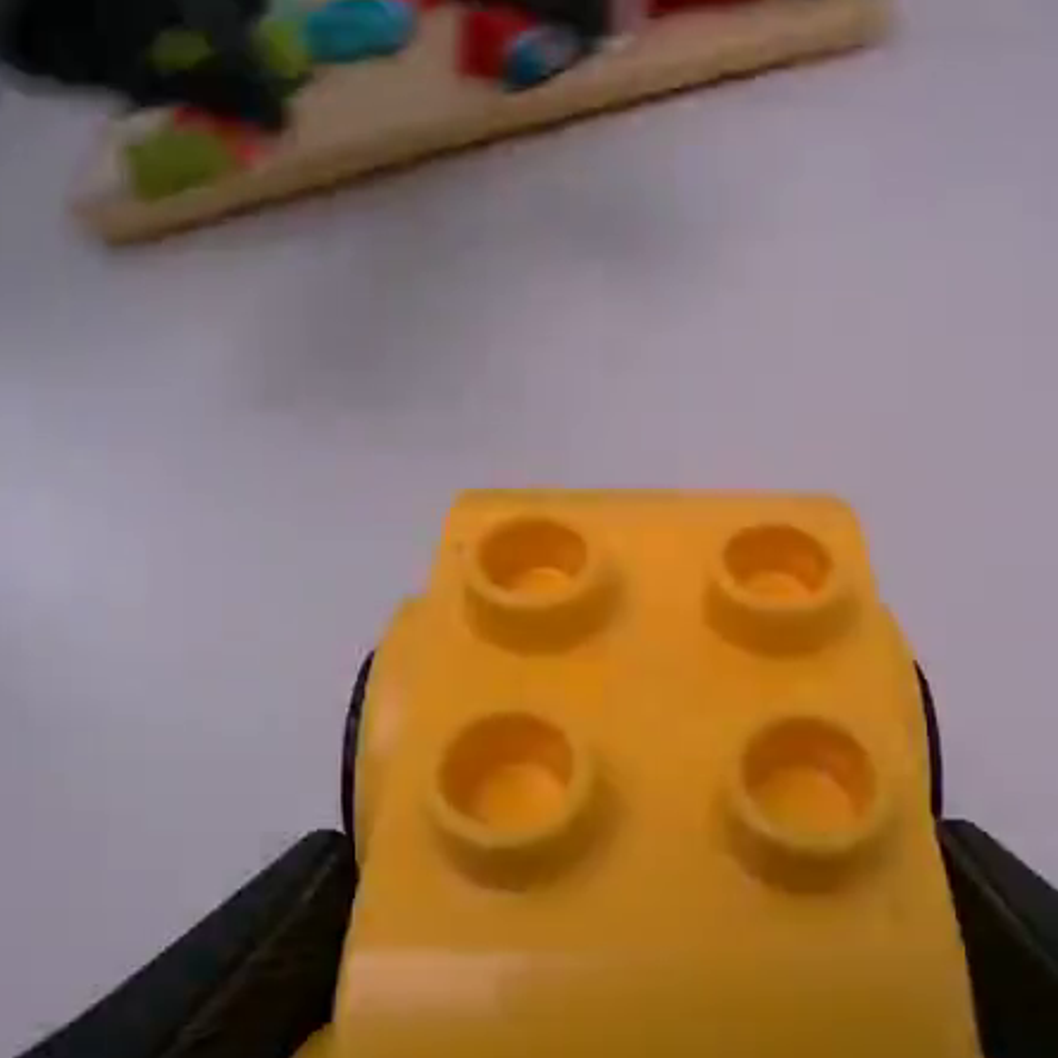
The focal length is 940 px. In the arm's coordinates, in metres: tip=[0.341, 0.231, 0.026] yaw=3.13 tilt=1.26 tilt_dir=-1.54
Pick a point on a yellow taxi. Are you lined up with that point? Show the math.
Yellow taxi: at (651, 875)
Where the gripper would land, going straight down: (650, 880)
Gap right in the image: about 0.004 m
Gap up in the image: about -0.014 m
Image right, in the arm's axes = (cos(yaw), sin(yaw)) = (cos(3.13), sin(3.13)) = (-1.000, 0.012)
Image up, in the arm's axes = (-sin(yaw), cos(yaw)) = (-0.012, -1.000)
Move = gap right * image right + gap up * image up = 0.004 * (-1.000, 0.012) + (-0.014) * (-0.012, -1.000) = (-0.004, 0.014) m
Goal = tip + move = (0.341, 0.231) + (-0.004, 0.014) = (0.337, 0.245) m
Distance to move = sqrt((-0.004)^2 + 0.014^2) = 0.015 m
Lined up (within 0.02 m)? 0.015 < 0.02, so yes
